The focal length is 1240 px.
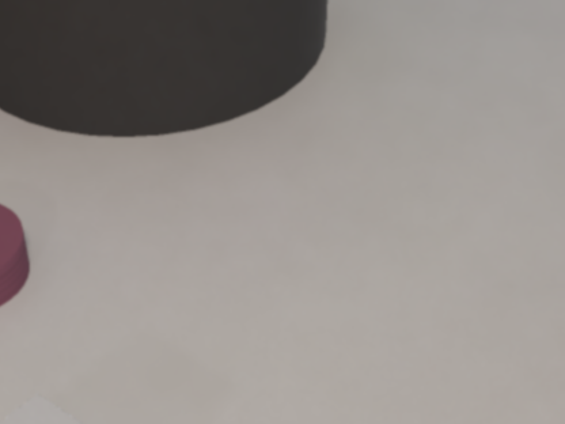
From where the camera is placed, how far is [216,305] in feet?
1.624

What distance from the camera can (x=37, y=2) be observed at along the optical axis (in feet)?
1.797

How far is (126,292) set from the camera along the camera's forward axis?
0.501 metres

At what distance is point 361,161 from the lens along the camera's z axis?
57.0 centimetres

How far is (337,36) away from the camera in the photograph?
2.159 ft

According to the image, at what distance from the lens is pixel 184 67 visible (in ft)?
1.864
